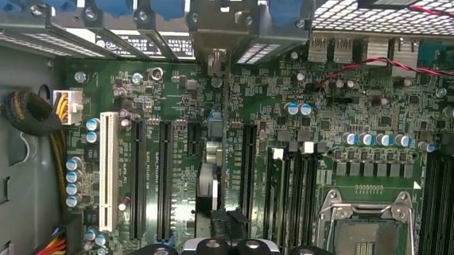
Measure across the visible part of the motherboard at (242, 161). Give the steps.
Real size: about 27.5 cm
Opposite edges: (67, 154), (428, 170)
Size in pixels = sqrt((428 - 67)^2 + (170 - 154)^2) = 361 px
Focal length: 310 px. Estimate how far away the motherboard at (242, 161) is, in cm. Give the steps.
Distance = focal length * real size / size in pixels = 310 * 27.5 / 361 = 23.6 cm
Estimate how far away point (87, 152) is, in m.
0.229
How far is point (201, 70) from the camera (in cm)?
23.0
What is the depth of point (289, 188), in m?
0.236
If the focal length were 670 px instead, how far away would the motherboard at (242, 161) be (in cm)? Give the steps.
Distance = focal length * real size / size in pixels = 670 * 27.5 / 361 = 51.0 cm
